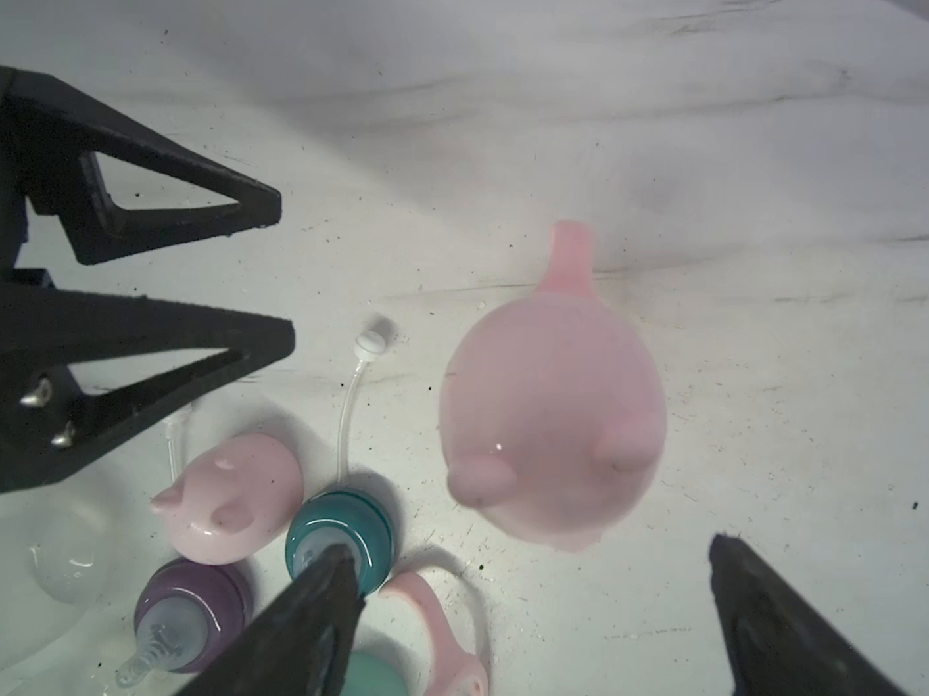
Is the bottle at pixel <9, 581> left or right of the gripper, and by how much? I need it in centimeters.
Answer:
left by 35.7 cm
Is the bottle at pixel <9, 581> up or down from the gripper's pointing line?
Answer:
down
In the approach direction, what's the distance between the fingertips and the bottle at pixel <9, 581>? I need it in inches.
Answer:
5.1 in
